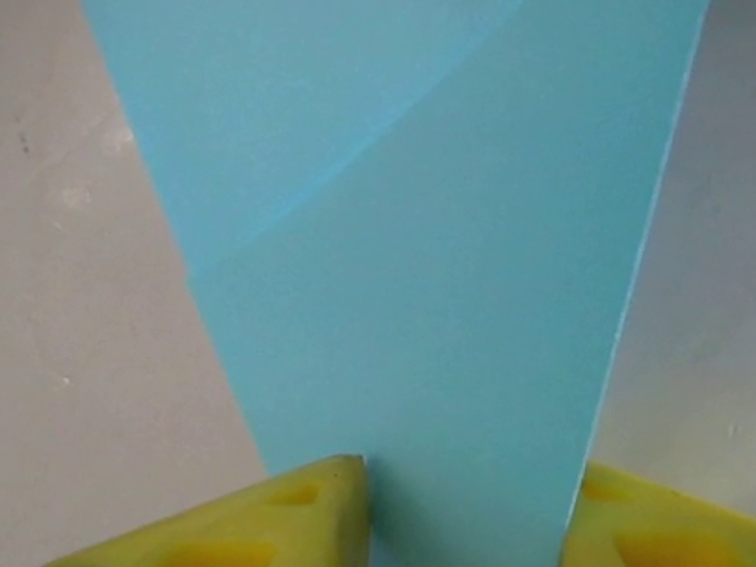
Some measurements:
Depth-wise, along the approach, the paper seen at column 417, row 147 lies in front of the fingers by 3 centimeters.
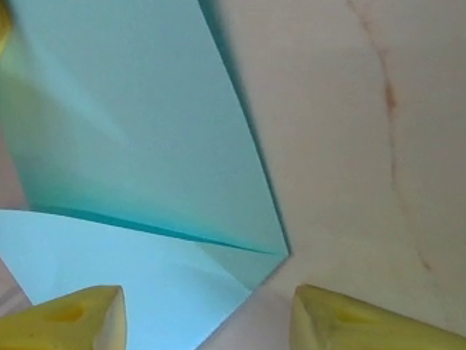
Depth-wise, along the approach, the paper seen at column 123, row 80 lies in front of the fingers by 2 centimeters.
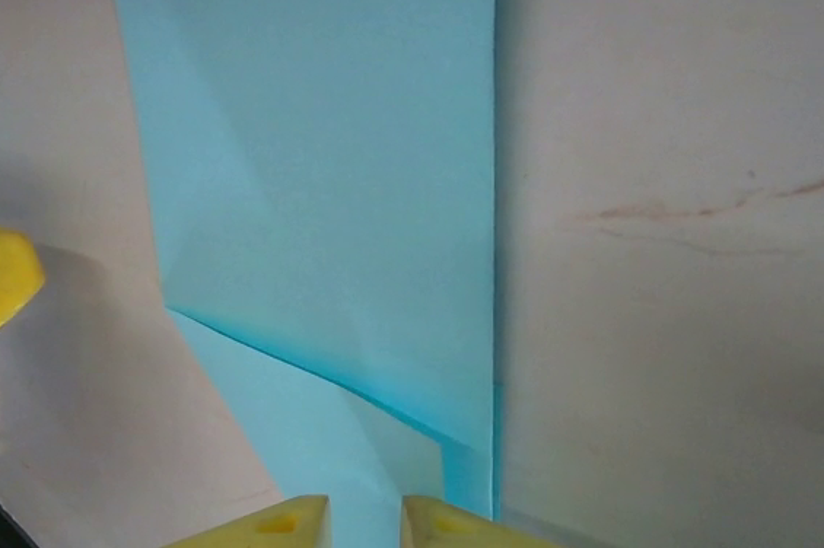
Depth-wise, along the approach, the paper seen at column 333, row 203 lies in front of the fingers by 4 centimeters.
